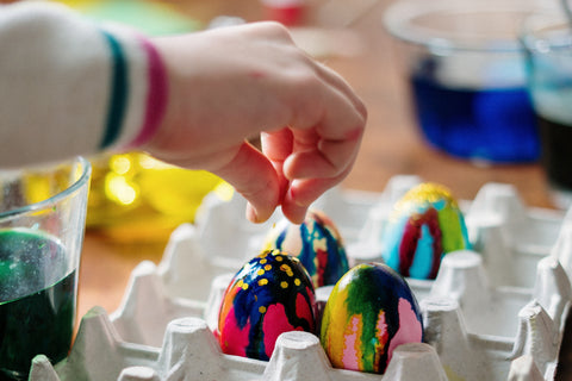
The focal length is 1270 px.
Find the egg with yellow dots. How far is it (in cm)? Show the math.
Pixel: (266, 305)
Edges: (228, 354), (299, 261)
Size in the image = √((299 − 228)² + (354 − 261)²) = 117 px
Physical size ≈ 5.2 cm
Depth = focal length × physical size ÷ size in the image = 1270 × 5.2 ÷ 117 = 56.4 cm
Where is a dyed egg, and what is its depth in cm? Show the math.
Pixel: (370, 318)
Edges: (343, 368), (395, 272)
Size in the image = √((395 − 343)² + (368 − 272)²) = 109 px
Physical size ≈ 4.8 cm
Depth = focal length × physical size ÷ size in the image = 1270 × 4.8 ÷ 109 = 55.9 cm
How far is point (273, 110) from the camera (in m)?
0.495
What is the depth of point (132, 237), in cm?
77.3
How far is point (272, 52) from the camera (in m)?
0.504
